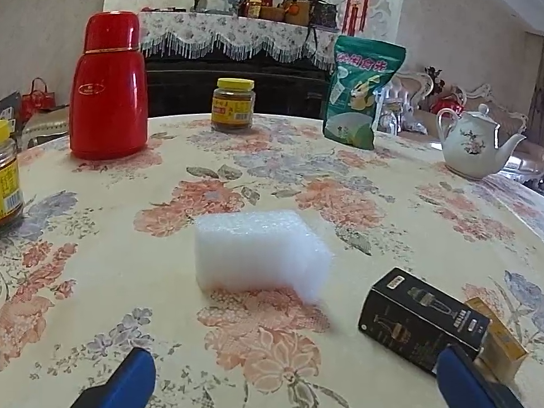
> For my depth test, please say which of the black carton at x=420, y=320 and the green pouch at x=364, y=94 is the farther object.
The green pouch
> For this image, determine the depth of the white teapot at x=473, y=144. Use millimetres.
635 millimetres
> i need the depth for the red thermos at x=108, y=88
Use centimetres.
41 centimetres
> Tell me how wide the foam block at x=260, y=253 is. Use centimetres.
6 centimetres
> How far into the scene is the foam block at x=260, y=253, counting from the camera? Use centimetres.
24 centimetres
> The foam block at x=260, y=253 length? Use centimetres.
10 centimetres
